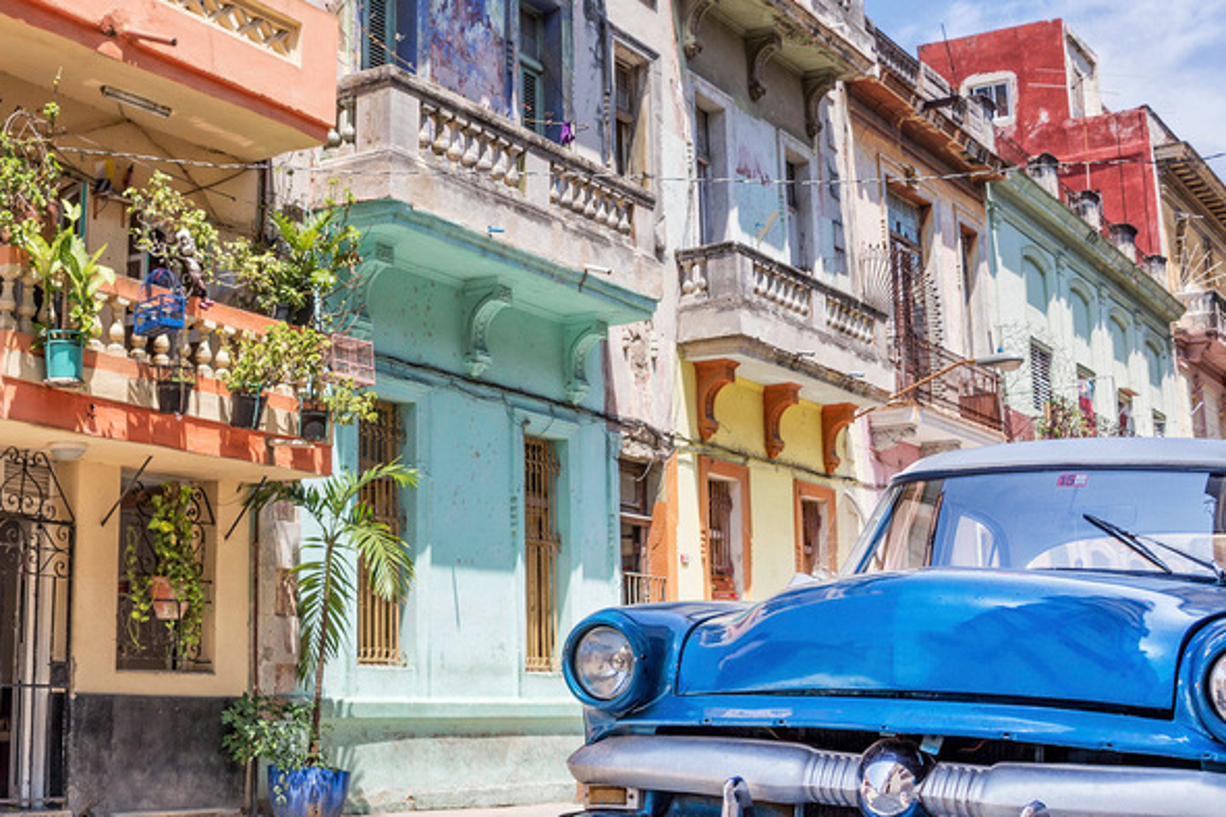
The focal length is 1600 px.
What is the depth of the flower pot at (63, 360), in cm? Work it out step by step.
Edge pixels: (63, 330), (63, 384)
Physical size ≈ 36.1 cm
Apparent size = 384 - 330 = 54 px
Depth = focal length × physical size / apparent size = 1600 × 36.1 / 54 = 1069.6 cm
